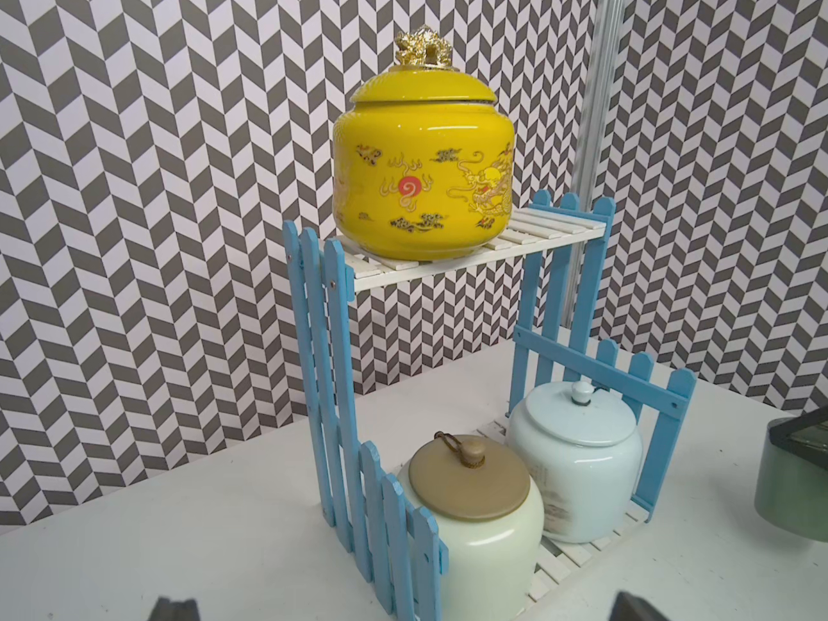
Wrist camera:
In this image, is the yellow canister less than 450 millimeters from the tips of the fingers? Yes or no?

yes

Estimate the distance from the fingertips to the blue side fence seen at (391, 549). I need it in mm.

234 millimeters

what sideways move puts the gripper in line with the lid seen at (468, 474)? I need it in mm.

right by 73 millimeters

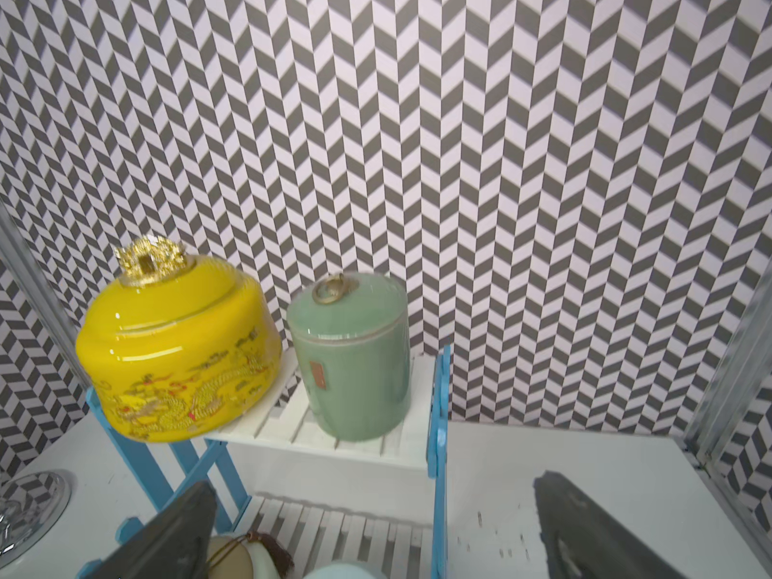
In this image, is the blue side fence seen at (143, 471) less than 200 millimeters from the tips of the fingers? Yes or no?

no

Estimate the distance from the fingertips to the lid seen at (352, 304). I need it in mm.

112 millimeters

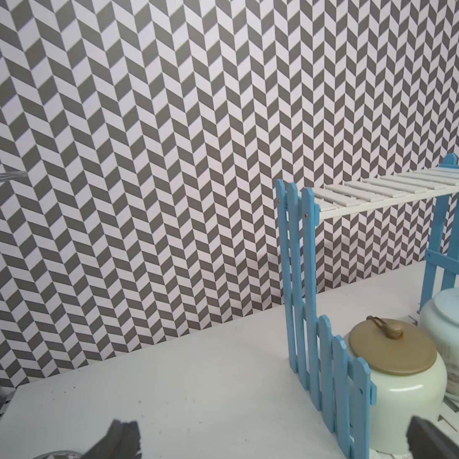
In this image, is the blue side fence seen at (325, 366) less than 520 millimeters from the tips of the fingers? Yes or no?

yes

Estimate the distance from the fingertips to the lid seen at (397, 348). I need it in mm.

293 millimeters

